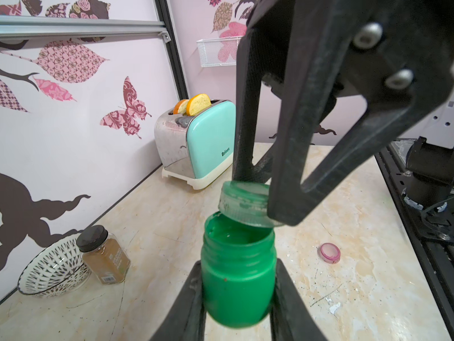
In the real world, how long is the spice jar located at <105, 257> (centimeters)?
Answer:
11.3 cm
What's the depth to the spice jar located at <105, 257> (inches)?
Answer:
12.8 in
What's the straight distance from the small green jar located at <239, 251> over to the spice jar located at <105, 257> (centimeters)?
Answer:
36.3 cm
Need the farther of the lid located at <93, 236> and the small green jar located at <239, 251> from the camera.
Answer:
the lid
